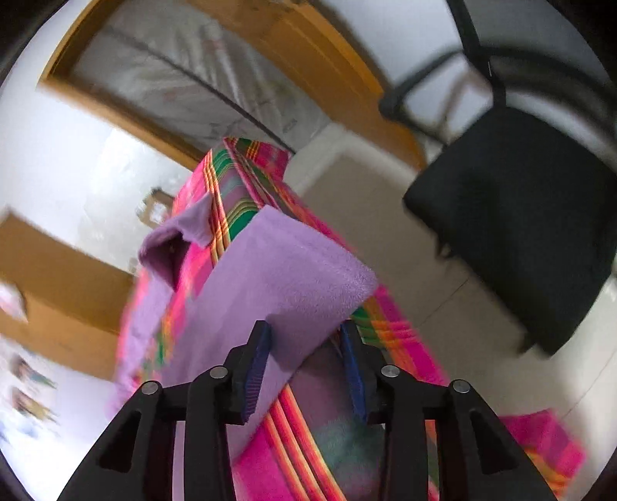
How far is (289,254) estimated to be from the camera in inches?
5.49

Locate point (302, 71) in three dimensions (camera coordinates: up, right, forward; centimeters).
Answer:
(96.4, -2.4, 90.7)

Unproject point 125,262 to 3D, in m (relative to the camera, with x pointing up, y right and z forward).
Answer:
(0.015, -1.369, 1.415)

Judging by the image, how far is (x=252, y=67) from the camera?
1.141 meters

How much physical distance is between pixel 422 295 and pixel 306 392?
0.820 m

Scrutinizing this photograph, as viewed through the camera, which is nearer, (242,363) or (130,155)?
(242,363)

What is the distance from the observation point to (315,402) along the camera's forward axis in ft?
0.321

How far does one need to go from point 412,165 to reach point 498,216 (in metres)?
0.801

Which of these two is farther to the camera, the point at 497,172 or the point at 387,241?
the point at 387,241

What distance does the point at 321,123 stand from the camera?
1.585 metres

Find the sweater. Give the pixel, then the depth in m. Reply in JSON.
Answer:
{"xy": [293, 278], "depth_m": 0.132}

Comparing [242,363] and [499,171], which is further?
[499,171]

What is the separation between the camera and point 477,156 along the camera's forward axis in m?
0.357

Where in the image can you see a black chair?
(513, 216)

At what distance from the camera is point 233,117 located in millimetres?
1342

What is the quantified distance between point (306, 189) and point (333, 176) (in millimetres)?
221

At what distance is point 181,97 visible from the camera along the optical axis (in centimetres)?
110.3

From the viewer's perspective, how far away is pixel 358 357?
0.086 m

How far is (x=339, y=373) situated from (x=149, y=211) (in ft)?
4.963
